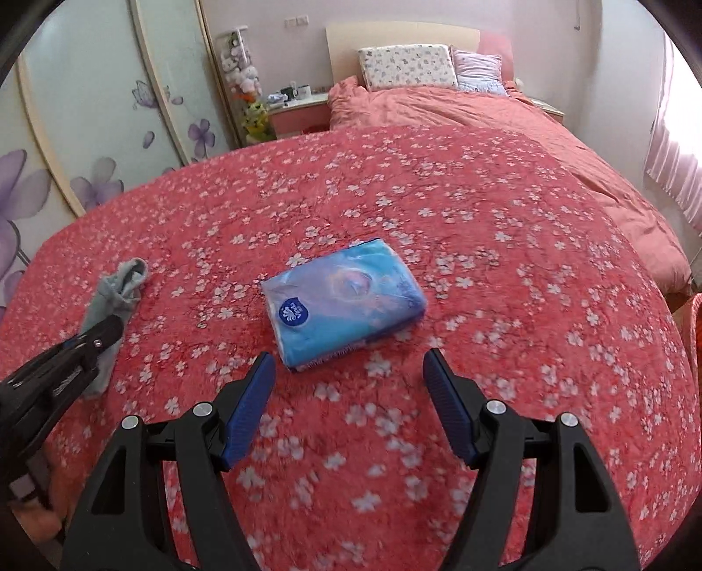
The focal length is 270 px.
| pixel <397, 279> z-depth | 5.2 inches. |
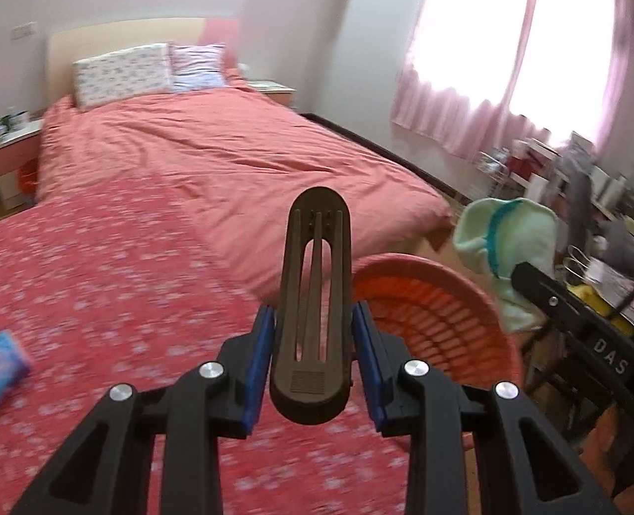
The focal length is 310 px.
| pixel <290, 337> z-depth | 4.2 inches. |
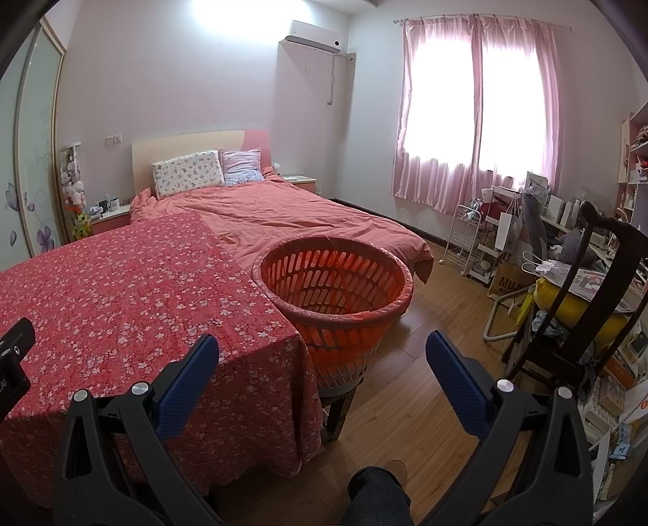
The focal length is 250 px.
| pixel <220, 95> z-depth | 74.5 inches. |
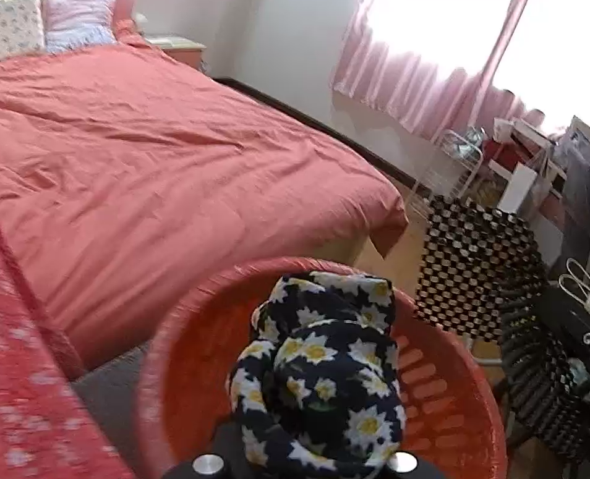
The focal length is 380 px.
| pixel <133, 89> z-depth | 48.4 inches. |
